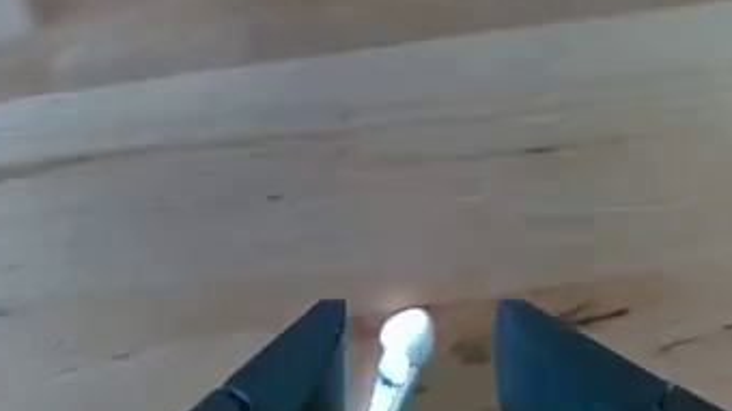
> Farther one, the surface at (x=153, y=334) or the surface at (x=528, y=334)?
the surface at (x=153, y=334)
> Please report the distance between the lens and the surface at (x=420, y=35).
0.106 m
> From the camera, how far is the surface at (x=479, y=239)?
0.116 m
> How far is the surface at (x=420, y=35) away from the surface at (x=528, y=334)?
0.047 m
